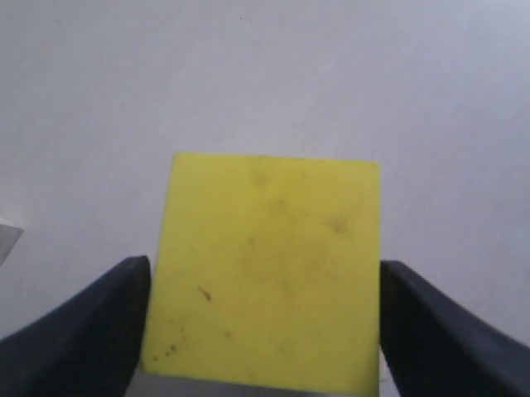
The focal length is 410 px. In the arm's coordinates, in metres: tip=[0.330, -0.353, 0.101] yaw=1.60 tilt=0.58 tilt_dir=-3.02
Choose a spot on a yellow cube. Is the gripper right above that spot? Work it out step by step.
Yellow cube: pixel (266, 294)
Spot straight below the gripper: (269, 288)
Offset right in the picture ≈ 0.000 m
Offset up in the picture ≈ 0.000 m
Picture right, in the arm's axes = (cos(yaw), sin(yaw)) = (cos(1.60), sin(1.60)) = (-0.029, 1.000)
Picture up, in the arm's axes = (-sin(yaw), cos(yaw)) = (-1.000, -0.029)
Move = offset right × picture right + offset up × picture up = 0.000 × (-0.029, 1.000) + 0.000 × (-1.000, -0.029) = (0.000, 0.000) m
Goal = tip + move = (0.330, -0.353) + (0.000, 0.000) = (0.330, -0.353) m
Distance to move = √(0.000² + 0.000²) = 0.000 m
Lined up (within 0.02 m)? 0.000 < 0.02, so yes
